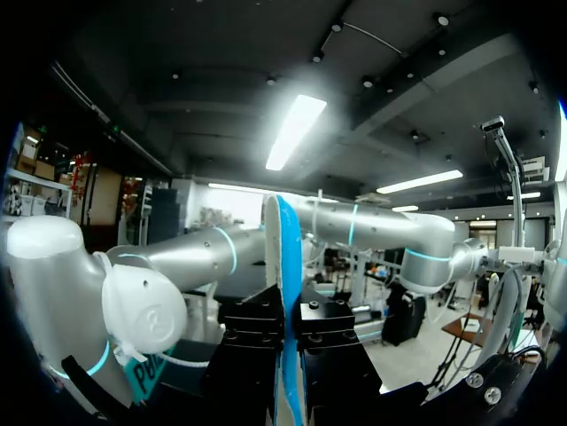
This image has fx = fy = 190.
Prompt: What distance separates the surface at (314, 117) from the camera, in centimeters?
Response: Roughly 175.4 centimeters.

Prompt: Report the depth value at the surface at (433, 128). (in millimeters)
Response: Roughly 2205 millimeters.

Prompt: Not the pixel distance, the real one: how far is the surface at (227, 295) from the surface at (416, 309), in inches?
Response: Just about 79.9 inches.

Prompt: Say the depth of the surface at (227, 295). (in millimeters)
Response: 1175 millimeters from the camera.

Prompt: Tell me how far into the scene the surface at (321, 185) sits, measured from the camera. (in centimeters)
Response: About 530.0 centimeters from the camera.

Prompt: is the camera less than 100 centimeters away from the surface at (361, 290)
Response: No

